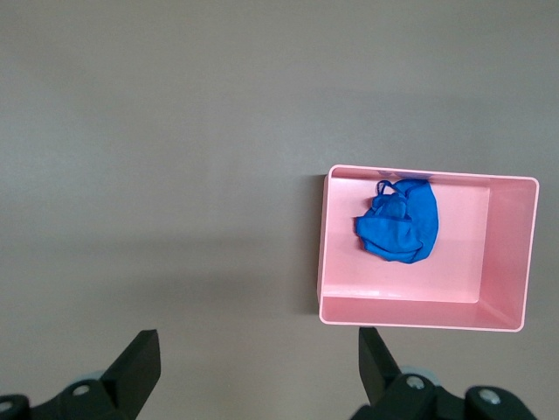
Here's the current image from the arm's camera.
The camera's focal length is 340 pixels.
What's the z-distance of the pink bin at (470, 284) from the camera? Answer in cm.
62.5 cm, roughly.
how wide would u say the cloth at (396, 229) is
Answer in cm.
That'd be about 14.6 cm.
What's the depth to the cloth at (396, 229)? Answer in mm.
Depth: 566 mm.
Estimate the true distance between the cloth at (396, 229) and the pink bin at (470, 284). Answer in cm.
They're about 19.9 cm apart.
